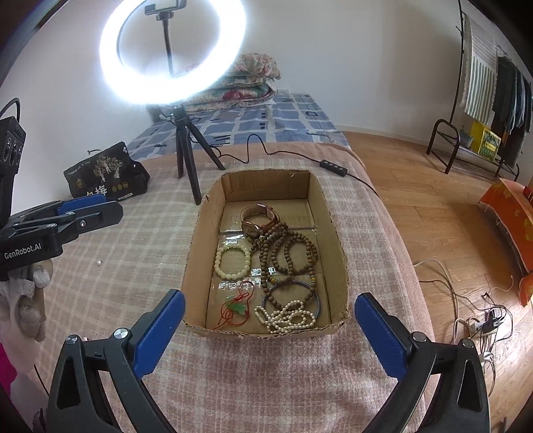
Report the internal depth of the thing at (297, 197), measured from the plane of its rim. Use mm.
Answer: Around 57 millimetres
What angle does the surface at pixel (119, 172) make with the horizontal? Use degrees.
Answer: Around 78°
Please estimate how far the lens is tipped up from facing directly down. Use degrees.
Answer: Around 47°
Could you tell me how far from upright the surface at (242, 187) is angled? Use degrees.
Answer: Around 8°
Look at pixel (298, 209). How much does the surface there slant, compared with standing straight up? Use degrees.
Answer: Around 90°
